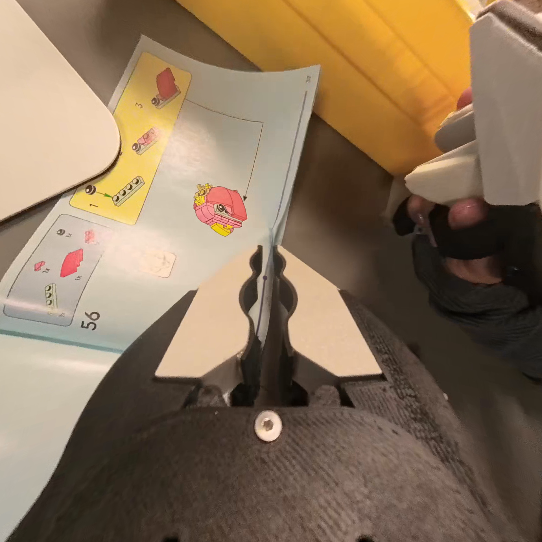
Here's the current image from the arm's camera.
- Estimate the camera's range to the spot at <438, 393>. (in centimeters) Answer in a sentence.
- The estimated depth of the spot at <438, 393> from the camera is 6.0 centimeters.
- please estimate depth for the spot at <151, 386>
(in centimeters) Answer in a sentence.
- The estimated depth of the spot at <151, 386> from the camera is 6.1 centimeters.
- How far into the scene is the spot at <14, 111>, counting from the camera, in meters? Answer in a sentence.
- The spot at <14, 111> has a depth from the camera of 0.114 meters.
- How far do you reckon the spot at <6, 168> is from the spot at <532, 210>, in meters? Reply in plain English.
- Straight-line distance, the spot at <6, 168> to the spot at <532, 210>: 0.232 meters.
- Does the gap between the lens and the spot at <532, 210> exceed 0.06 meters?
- yes
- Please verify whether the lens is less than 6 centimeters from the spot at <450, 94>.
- no
